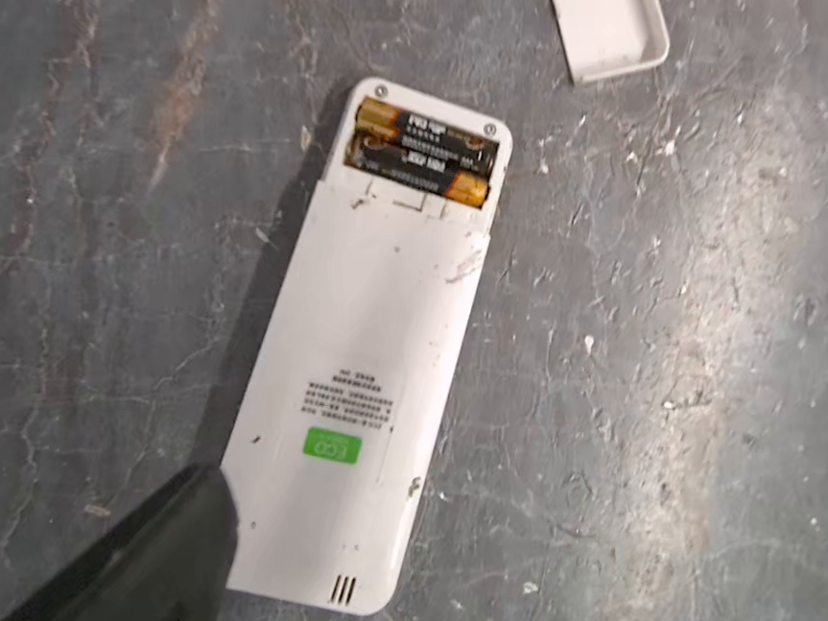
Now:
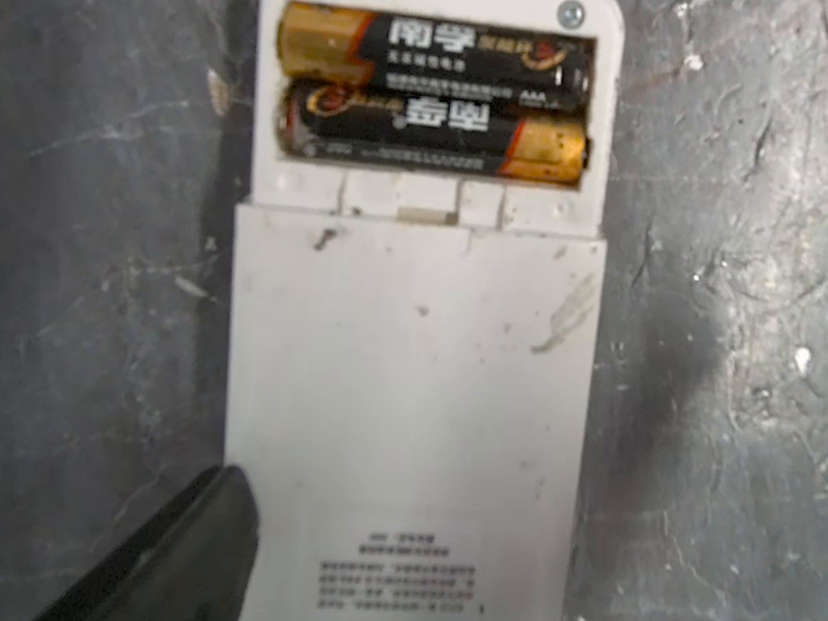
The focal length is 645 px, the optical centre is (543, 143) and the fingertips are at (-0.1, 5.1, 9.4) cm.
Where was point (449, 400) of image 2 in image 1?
[399, 299]
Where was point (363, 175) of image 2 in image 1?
[380, 181]
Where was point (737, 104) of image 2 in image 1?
[564, 193]
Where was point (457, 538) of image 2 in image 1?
[387, 382]
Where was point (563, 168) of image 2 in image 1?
[475, 198]
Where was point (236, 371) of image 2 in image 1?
[293, 265]
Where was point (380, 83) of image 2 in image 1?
[398, 140]
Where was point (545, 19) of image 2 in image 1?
[478, 129]
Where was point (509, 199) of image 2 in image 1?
[448, 206]
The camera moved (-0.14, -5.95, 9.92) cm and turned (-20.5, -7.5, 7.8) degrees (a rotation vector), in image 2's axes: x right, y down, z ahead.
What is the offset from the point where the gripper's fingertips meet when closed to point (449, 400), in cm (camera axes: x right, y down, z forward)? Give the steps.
Same point in image 1: (399, 299)
Lens distortion: small
With the camera's turn undone = (399, 299) rotated by (20.5, 7.5, -7.8) degrees = (495, 76)
Shift in y = 76 − 400 = -324 px
Pixels from centre = 76 − 143 = -67 px
Depth = (focal length × move down − pixels from centre × move ahead) ÷ shift = (645 × (-5.95) − (-67) × 9.92) ÷ (-324) = (-3837.75 − (-664.64)) ÷ (-324) = -3173.11 ÷ (-324) = 9.8 cm
Right of the camera ≈ -1.4 cm
Down from the camera ≈ 3.7 cm
Offset = (right, down, depth) − fingertips = (-1.4, 3.7, 9.8) − (-0.1, 5.1, 9.4) = (-1.3, -1.4, 0.4) cm
Between the fingers? maybe
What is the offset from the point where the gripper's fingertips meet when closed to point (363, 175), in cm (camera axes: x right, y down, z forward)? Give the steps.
Same point in image 1: (380, 181)
Lens distortion: small
With the camera's turn undone = (380, 181) rotated by (20.5, 7.5, -7.8) degrees = (454, -37)
Shift in y = -37 − 175 = -212 px
Pixels from centre = -37 − 143 = -180 px
Depth = (focal length × move down − pixels from centre × move ahead) ÷ shift = (645 × (-5.95) − (-180) × 9.92) ÷ (-212) = (-3837.75 − (-1785.6)) ÷ (-212) = -2052.15 ÷ (-212) = 9.7 cm
Right of the camera = (x − centre x) × depth ÷ focal length = (363 − 543) × 9.7 ÷ 645 = -2.7 cm
Down from the camera = (y − centre y) × depth ÷ focal length = (175 − 143) × 9.7 ÷ 645 = 0.5 cm
Offset = (right, down, depth) − fingertips = (-2.7, 0.5, 9.7) − (-0.1, 5.1, 9.4) = (-2.6, -4.6, 0.3) cm
Between the fingers? no
